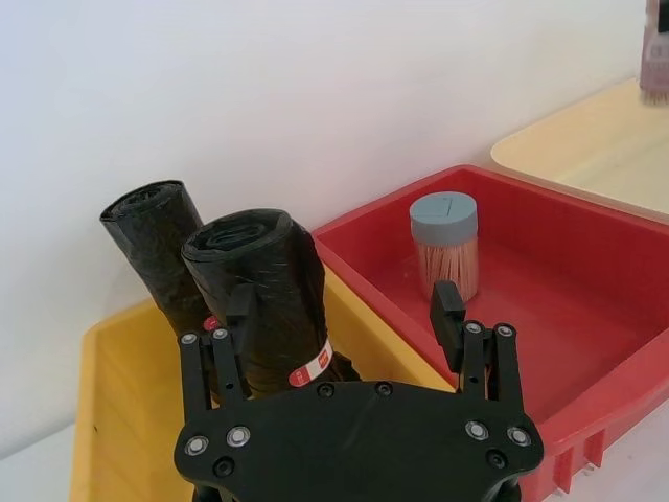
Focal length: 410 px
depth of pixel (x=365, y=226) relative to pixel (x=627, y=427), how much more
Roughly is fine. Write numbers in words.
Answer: thirteen centimetres
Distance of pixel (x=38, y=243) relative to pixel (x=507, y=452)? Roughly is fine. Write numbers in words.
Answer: thirty centimetres
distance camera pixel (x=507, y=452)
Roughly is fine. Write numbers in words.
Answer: ten centimetres
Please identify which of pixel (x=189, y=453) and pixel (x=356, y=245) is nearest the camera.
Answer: pixel (x=189, y=453)
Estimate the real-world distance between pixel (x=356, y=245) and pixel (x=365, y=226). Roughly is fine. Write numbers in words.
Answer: two centimetres
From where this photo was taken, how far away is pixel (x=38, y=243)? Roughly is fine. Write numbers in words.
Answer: twenty-seven centimetres
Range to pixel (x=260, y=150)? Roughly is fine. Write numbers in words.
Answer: thirty-two centimetres
